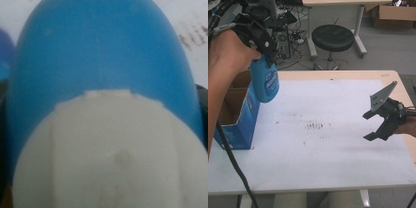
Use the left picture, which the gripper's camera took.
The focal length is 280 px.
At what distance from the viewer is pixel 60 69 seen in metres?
0.07

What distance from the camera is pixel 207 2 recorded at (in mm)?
423

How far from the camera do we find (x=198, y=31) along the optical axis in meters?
0.42

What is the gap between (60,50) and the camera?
0.246 ft

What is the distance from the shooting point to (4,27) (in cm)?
42.6

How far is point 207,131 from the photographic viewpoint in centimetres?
8.8

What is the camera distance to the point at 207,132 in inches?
3.46
